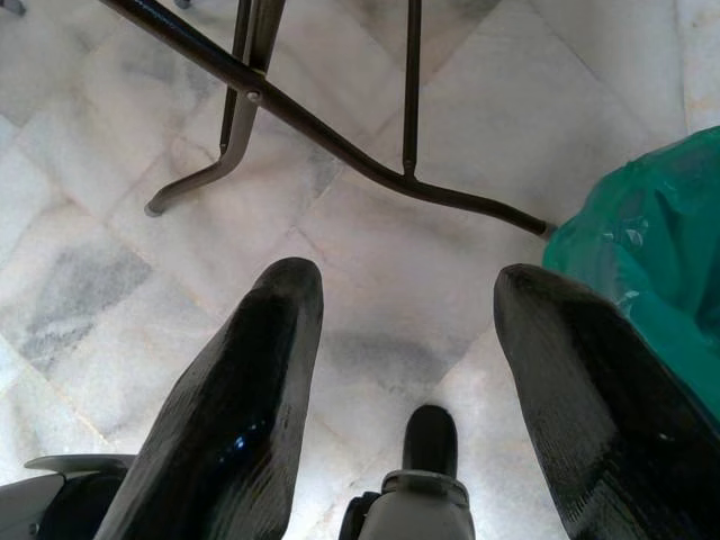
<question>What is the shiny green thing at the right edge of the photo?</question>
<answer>It looks like a green plastic bag.</answer>
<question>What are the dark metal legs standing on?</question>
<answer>The pale marble floor</answer>
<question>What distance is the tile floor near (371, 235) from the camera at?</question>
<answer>It's about 27.5 inches away.</answer>
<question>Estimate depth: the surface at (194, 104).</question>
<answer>It's 31.6 inches away.</answer>
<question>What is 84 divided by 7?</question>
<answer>84 divided by 7 is 12.</answer>
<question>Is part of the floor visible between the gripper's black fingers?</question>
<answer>Yes, it is</answer>
